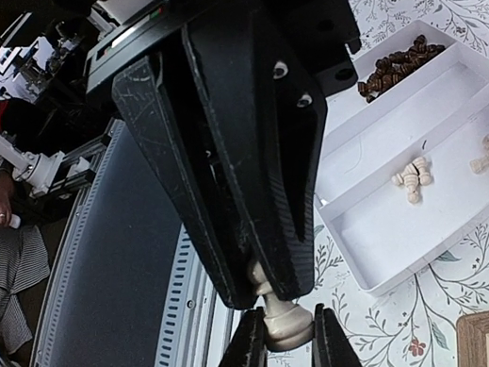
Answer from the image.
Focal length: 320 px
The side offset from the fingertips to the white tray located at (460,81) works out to 21.9cm to the right.
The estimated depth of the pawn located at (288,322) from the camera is 8.0cm.
